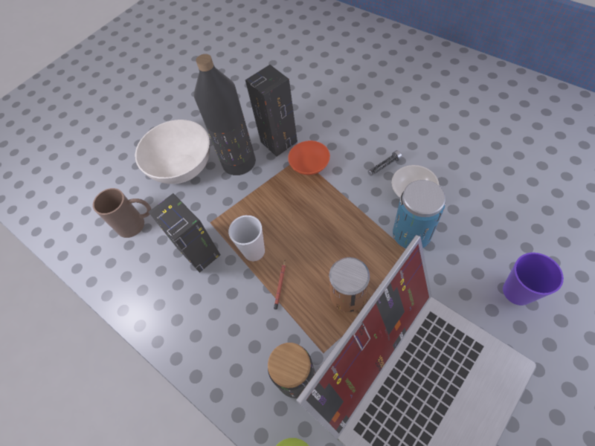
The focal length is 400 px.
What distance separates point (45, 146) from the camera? 112.1 cm
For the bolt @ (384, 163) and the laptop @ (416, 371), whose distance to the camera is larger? the bolt
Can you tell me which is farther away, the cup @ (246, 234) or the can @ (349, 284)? the cup
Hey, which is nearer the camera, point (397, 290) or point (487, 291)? point (397, 290)
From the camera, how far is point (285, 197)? 96.6 cm
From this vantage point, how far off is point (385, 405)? 71.3 cm
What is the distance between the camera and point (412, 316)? 76.1 cm
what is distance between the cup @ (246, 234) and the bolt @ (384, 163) 37.0 cm
